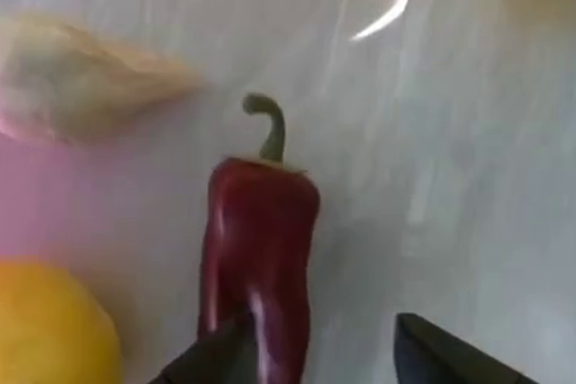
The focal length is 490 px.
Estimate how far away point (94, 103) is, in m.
0.142
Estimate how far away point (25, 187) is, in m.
0.174
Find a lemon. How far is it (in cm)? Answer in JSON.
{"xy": [23, 345], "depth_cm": 13.6}
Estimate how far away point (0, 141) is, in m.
0.172
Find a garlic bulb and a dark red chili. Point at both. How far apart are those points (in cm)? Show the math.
Garlic bulb: at (65, 75), depth ≈ 13.4 cm
Dark red chili: at (258, 280), depth ≈ 14.2 cm
Gap in the image plane ≈ 7.7 cm
Depth gap = 14.2 - 13.4 = 0.8 cm
Total distance = √(gap in the image plane² + depth gap²) = √(7.7² + 0.8²) = 7.7 cm
